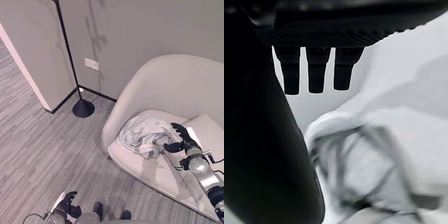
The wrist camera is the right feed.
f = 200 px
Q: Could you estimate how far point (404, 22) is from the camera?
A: That's 2.5 inches.
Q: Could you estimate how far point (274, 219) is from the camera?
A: That's 3.4 inches.
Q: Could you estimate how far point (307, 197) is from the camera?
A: That's 3.6 inches.
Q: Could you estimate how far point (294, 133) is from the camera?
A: That's 3.1 inches.
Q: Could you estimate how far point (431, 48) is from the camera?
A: That's 13.1 inches.
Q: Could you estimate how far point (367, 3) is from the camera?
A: That's 2.1 inches.
